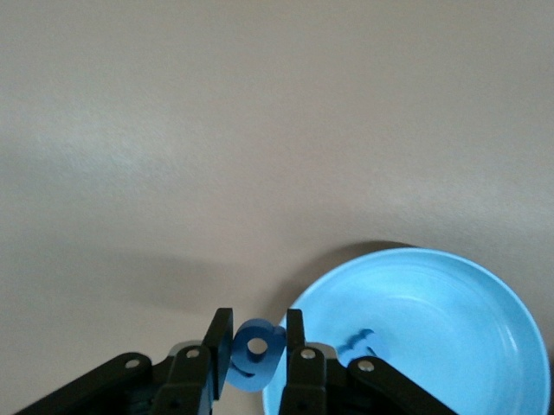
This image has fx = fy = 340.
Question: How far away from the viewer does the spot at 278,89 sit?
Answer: 24.3 centimeters

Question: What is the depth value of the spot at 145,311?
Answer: 25.1 centimeters

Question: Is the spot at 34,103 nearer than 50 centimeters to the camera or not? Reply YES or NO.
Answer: YES

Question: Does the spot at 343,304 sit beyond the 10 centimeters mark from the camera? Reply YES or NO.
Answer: YES

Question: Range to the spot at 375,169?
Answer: 24.5 centimeters

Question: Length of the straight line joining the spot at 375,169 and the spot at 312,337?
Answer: 13.1 centimeters

